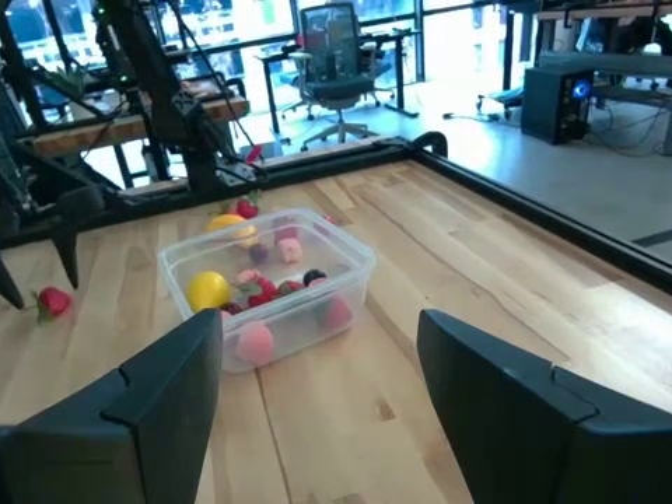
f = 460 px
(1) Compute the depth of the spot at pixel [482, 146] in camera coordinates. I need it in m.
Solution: 3.309 meters
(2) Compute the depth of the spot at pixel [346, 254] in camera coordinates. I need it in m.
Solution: 0.416 meters
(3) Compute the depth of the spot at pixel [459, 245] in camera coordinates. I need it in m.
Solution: 0.536 meters
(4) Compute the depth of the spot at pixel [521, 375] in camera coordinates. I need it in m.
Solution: 0.075 meters
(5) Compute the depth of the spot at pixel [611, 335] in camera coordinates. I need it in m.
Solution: 0.379 meters
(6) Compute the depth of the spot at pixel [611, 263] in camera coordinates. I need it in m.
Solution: 0.471 meters
